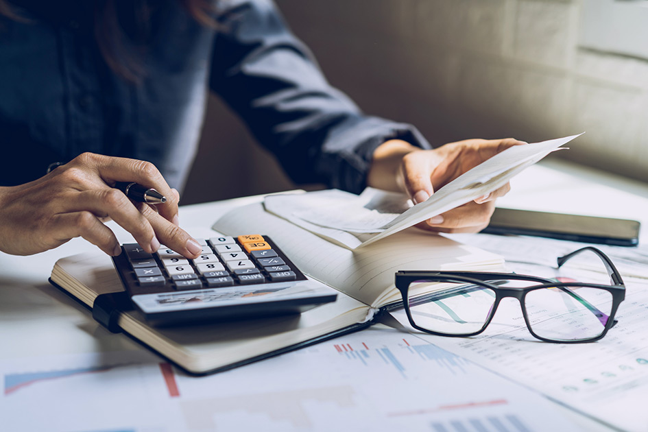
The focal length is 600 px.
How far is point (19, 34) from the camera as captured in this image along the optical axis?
0.95 metres

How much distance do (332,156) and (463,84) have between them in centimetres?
43

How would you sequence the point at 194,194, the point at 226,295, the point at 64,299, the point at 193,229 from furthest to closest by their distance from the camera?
the point at 194,194 → the point at 193,229 → the point at 64,299 → the point at 226,295

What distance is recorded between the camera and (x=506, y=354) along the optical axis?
45 cm

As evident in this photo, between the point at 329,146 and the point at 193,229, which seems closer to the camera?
the point at 193,229

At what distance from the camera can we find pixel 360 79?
1.57 m

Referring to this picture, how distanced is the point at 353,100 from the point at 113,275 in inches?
47.0

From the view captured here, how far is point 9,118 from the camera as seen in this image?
970mm

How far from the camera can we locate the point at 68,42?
0.98 meters

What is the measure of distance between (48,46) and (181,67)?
0.79 ft

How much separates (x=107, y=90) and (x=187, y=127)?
182 mm

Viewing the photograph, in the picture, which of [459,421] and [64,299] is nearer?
[459,421]

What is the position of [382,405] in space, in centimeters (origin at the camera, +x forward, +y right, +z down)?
(39, 4, 12)

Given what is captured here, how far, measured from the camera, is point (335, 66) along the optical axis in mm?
1655

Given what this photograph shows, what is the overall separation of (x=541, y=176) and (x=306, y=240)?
552mm

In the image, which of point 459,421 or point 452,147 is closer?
point 459,421

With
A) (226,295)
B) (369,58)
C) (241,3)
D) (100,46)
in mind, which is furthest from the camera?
(369,58)

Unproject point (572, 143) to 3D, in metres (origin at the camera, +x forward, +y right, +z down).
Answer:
(1.07, 0.45, -0.13)

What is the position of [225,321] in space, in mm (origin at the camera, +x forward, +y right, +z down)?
(448, -74, 79)

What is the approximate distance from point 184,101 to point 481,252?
2.50 feet

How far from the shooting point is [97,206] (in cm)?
51

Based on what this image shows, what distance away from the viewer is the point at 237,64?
119cm

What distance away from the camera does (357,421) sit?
37 centimetres
